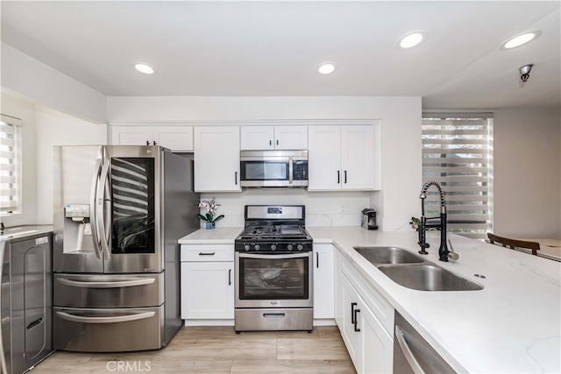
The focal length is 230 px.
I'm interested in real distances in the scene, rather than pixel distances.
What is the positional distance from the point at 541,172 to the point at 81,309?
528cm

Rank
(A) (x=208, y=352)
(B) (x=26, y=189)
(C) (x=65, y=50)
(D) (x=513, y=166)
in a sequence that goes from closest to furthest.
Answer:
(C) (x=65, y=50) < (A) (x=208, y=352) < (B) (x=26, y=189) < (D) (x=513, y=166)

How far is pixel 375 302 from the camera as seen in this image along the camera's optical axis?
131 cm

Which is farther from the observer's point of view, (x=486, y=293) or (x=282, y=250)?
(x=282, y=250)

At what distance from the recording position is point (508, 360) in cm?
67

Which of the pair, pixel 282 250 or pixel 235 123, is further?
pixel 235 123

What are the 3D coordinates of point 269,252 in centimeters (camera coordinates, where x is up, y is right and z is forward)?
(-63, -10, 220)

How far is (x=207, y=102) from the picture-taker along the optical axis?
2.55 m

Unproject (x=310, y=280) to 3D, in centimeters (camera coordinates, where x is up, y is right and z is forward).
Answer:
(-91, 29, 224)

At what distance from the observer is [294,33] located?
58.6 inches

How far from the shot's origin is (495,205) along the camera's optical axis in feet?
9.79

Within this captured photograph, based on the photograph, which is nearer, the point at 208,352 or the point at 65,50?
the point at 65,50

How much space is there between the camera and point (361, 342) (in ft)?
5.05

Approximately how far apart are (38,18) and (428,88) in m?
3.08

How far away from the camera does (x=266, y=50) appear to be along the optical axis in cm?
167

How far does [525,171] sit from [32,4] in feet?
16.0

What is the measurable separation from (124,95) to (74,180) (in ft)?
3.67

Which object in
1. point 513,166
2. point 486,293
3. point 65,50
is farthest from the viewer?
point 513,166

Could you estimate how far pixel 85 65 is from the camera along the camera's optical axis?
1.89 metres

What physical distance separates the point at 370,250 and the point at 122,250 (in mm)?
2122

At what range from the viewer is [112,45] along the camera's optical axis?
5.31ft

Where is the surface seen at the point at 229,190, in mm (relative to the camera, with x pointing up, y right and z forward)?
(-40, -592, 2668)

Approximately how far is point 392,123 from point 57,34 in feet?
9.65
